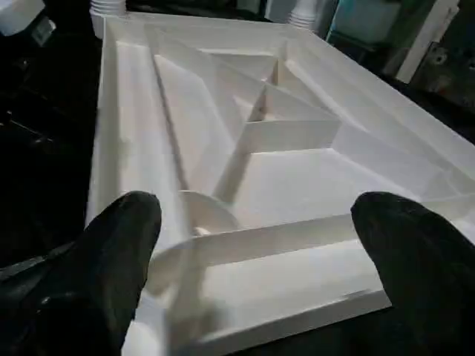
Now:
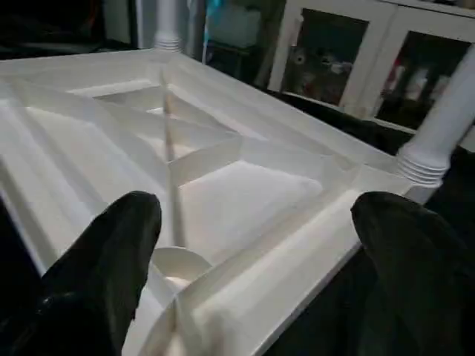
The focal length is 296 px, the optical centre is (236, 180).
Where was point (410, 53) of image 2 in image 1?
out of view
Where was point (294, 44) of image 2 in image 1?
[438, 39]
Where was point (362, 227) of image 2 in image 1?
on the gripper
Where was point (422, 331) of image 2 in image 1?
on the gripper
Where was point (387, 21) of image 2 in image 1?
out of view
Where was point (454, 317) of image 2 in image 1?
on the gripper
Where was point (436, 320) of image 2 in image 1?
on the gripper
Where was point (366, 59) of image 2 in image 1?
out of view
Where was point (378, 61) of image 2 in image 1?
out of view
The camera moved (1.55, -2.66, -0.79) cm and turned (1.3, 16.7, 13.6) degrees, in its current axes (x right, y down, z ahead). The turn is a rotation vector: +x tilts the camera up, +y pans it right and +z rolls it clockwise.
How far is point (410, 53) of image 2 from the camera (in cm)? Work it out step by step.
In image 1: out of view, so can't triangulate
Depth ~ 109.5 cm
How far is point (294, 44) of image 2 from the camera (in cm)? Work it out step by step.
In image 1: (438, 39)
Lens distortion: small
Without the rotation = (438, 39) rotated by (-1.3, -16.7, -13.6) degrees = (298, 35)
Shift in y = 35 - 44 = -9 px, too small to triangulate
Depth ~ 117.0 cm
